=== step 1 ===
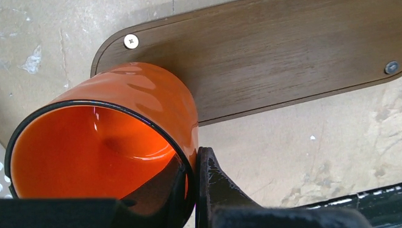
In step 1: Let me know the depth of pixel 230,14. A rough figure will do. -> about 21 centimetres
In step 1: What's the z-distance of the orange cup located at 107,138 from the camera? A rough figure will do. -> about 19 centimetres
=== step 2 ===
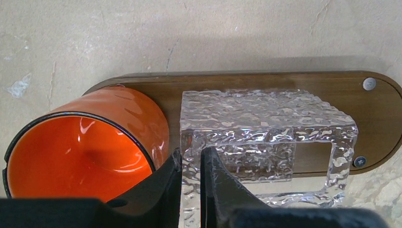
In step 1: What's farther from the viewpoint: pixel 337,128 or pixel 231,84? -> pixel 337,128
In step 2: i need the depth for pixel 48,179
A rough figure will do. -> about 18 centimetres
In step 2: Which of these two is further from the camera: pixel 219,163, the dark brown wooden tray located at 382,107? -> the dark brown wooden tray located at 382,107
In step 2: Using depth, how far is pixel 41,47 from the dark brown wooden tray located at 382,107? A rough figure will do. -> about 32 centimetres
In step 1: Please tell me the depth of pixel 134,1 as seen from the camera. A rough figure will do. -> about 23 centimetres
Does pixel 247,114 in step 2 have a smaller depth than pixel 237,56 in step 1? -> yes
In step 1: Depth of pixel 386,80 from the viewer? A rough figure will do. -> about 23 centimetres
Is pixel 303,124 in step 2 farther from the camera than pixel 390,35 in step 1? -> no
